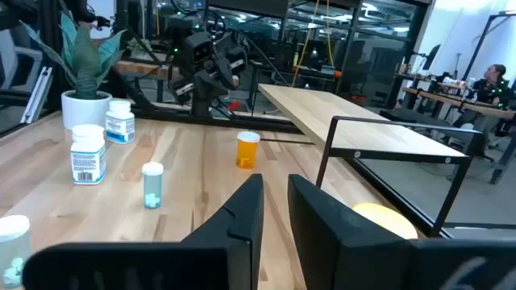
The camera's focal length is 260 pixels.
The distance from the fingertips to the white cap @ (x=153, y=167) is 11.5 in.
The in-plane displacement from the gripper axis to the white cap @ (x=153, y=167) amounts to 5.9 in left and 4.0 in down.
